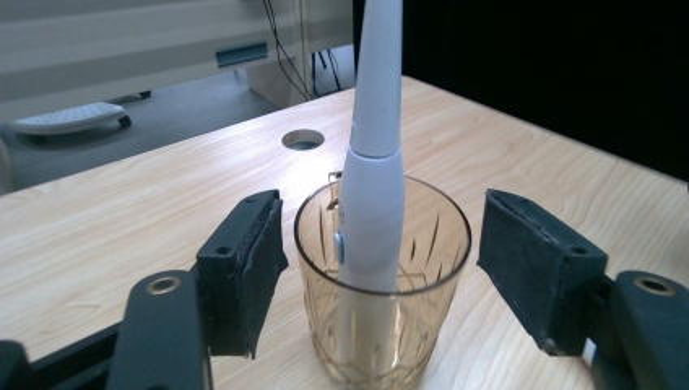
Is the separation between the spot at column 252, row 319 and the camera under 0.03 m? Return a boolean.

False

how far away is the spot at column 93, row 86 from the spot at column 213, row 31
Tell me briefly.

~0.427 m

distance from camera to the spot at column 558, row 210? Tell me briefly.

0.316 m or so.

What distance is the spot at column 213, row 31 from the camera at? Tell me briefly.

1.236 m, roughly.

